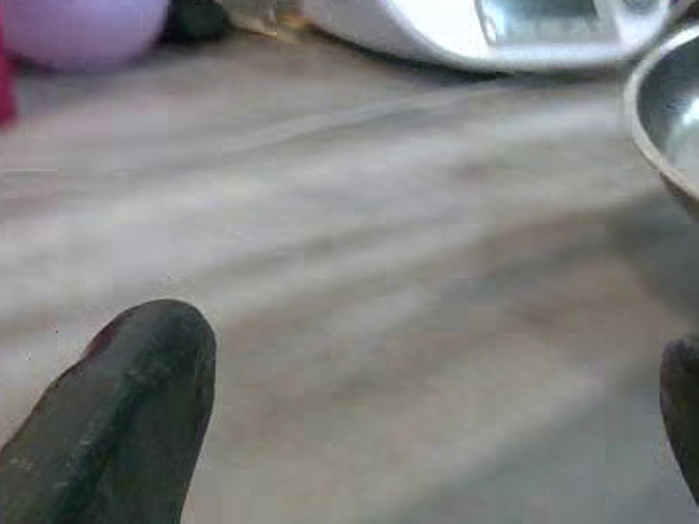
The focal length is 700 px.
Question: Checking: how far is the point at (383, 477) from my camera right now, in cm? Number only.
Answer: 16.1

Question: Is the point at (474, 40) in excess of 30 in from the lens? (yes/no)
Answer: No

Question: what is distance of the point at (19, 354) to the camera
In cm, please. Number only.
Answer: 20.0

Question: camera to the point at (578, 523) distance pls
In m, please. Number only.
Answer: 0.150

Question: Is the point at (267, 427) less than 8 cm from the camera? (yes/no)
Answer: No

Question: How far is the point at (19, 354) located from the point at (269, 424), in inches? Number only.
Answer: 3.1

